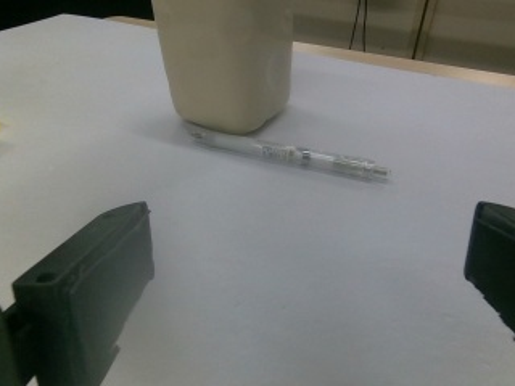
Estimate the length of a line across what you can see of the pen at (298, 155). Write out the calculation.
Physical size ≈ 14.7 cm
Edges: (193, 134), (388, 173)
Size in the image = √((388 − 193)² + (173 − 134)²) = 199 px
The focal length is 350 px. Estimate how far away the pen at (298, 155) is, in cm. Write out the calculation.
Distance = focal length × physical size ÷ size in the image = 350 × 14.7 ÷ 199 = 25.9 cm
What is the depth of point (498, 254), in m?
0.08
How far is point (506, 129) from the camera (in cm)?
28.3
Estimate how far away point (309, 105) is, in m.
0.32
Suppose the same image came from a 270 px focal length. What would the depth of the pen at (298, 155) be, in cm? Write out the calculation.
Distance = focal length × physical size ÷ size in the image = 270 × 14.7 ÷ 199 = 19.9 cm
